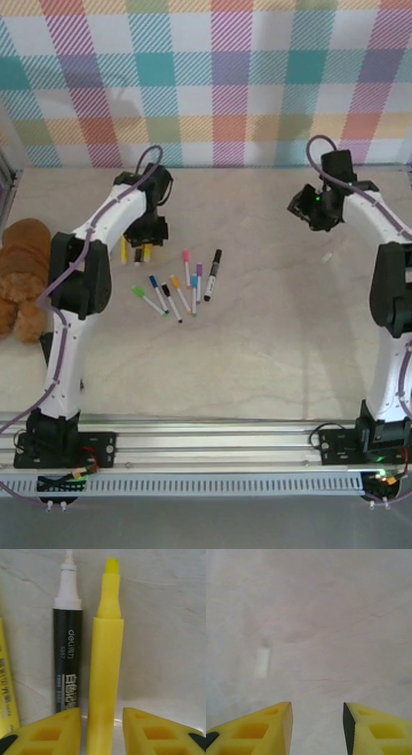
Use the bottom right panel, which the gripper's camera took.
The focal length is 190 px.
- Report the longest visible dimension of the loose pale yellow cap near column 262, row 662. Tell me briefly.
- It comes to about 0.040 m.
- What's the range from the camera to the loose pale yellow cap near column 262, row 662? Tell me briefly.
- Estimated at 0.239 m.
